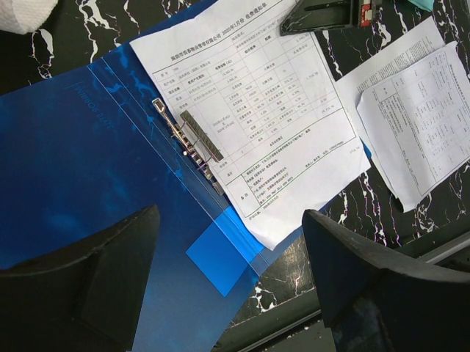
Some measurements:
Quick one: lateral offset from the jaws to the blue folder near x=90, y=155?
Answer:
From here, 151 mm left.
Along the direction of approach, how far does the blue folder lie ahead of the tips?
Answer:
The blue folder: 128 mm.
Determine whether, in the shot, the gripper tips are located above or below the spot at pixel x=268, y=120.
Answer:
In the shot, the gripper tips are below the spot at pixel x=268, y=120.
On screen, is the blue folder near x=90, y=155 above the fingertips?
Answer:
Yes.
